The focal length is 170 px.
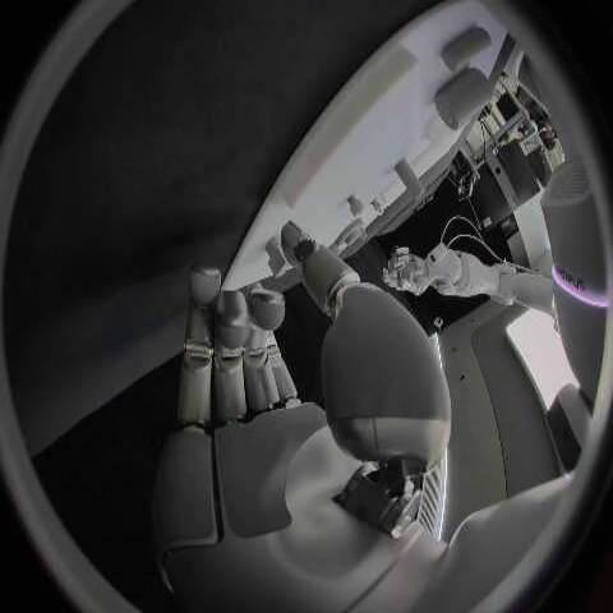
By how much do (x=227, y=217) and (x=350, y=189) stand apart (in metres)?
0.11

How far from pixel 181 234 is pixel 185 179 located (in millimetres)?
31

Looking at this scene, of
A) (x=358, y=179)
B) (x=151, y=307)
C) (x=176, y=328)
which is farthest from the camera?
(x=176, y=328)

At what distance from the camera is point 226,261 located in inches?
5.54

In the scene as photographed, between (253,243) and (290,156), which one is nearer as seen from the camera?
(290,156)

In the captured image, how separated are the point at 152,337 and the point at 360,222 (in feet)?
1.10

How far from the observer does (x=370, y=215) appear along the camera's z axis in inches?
13.09

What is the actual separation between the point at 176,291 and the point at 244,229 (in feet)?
0.23

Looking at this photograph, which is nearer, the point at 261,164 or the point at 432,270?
the point at 261,164

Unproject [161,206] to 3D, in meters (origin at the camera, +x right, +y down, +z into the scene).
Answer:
(-0.067, -0.038, 0.060)

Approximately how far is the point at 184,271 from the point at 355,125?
0.14 metres

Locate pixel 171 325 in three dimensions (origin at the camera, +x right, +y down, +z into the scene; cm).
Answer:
(-13.6, 1.6, 14.8)

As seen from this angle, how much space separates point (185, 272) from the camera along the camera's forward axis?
11.1cm

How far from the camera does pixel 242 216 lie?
111 mm

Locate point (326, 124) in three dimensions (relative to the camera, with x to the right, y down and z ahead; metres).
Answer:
(0.013, -0.080, 0.074)

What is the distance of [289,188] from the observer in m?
0.10

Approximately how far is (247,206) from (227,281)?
0.08m

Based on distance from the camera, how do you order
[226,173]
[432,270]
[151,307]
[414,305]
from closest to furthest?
[226,173] < [151,307] < [432,270] < [414,305]

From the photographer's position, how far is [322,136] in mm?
79

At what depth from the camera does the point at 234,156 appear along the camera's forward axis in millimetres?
70

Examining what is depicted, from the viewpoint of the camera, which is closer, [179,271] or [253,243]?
[179,271]

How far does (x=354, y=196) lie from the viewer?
0.15 meters

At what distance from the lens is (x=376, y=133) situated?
8.3 cm
